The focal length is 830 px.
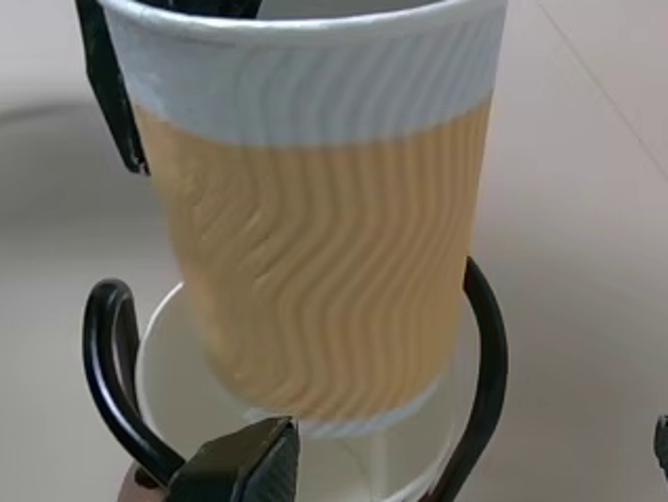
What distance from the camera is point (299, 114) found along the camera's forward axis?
13.0 centimetres

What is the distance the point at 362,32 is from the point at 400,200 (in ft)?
0.104

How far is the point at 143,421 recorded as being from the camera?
17.1 centimetres

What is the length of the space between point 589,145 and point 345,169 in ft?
1.022

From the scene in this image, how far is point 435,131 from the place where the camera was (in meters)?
0.139

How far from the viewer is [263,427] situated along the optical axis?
0.098 metres

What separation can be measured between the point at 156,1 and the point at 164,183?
0.100 ft

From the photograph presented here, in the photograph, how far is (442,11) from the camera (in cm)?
12.6

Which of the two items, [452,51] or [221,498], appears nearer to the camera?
[221,498]

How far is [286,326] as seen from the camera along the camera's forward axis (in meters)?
0.159

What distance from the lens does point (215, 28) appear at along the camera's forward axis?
0.123 metres

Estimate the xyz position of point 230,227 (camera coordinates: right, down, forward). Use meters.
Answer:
(-0.018, -0.004, 0.147)

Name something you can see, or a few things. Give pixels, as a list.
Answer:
- cup [341, 490]

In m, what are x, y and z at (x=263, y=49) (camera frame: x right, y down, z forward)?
(-0.010, -0.029, 0.124)

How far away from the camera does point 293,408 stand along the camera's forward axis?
172mm

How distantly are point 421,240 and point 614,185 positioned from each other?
0.919ft
